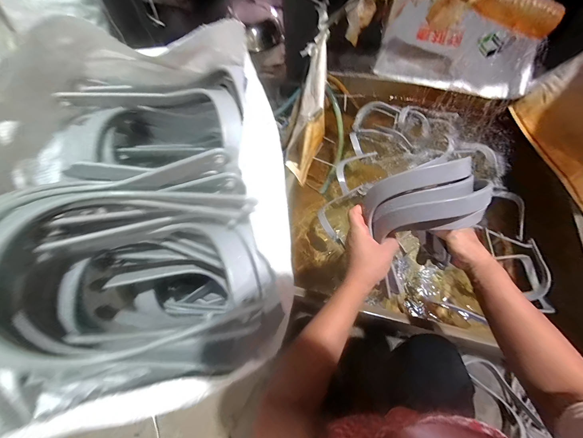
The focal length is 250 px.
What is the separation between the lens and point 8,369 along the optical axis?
7.92 inches

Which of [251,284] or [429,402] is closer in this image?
[251,284]

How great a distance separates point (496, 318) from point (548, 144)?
755 mm

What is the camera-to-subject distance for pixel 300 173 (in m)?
0.813

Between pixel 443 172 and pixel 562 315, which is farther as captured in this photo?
pixel 562 315

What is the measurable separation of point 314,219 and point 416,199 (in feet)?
2.083

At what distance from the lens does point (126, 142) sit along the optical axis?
38.0 centimetres

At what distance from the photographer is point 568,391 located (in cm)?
31.0

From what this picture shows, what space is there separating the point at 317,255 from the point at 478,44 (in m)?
0.914

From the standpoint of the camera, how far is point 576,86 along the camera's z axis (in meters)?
0.672

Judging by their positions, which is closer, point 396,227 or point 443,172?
point 443,172

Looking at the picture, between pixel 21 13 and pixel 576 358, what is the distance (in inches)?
60.50

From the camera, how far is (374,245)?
0.362 meters

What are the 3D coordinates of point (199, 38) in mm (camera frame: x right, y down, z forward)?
(-105, -205, 281)

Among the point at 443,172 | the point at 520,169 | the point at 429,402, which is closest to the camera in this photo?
the point at 443,172

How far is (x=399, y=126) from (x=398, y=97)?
14.6 cm

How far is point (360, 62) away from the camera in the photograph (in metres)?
1.061

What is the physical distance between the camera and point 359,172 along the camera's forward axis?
0.917m

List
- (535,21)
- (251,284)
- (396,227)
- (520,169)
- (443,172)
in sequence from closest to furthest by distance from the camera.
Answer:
(251,284) → (443,172) → (396,227) → (535,21) → (520,169)

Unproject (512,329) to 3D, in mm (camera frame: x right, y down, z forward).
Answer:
(324, 161, 362)

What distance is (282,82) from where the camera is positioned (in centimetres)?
113.3

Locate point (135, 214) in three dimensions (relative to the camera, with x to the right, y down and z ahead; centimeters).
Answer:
(-15.7, -0.5, 24.9)

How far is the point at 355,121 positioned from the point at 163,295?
0.921 metres
